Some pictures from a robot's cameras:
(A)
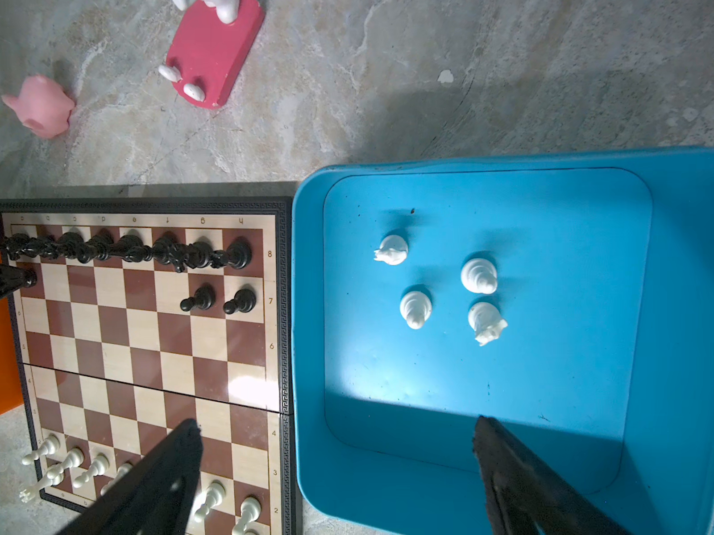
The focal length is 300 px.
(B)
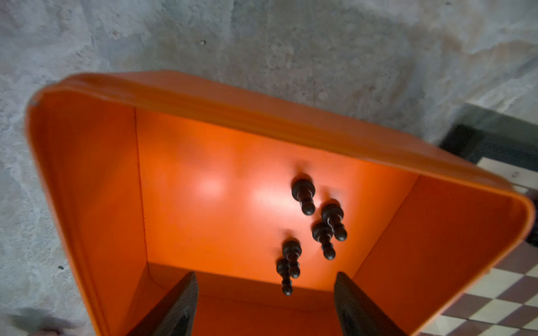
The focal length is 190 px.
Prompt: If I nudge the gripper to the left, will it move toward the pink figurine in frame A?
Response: yes

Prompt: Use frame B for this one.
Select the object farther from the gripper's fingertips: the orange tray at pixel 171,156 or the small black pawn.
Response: the orange tray

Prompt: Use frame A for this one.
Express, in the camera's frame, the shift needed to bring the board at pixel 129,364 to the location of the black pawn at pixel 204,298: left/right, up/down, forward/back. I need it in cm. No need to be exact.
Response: right: 8 centimetres, up: 6 centimetres, back: 4 centimetres

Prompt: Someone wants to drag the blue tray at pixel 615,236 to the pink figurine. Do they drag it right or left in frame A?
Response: left

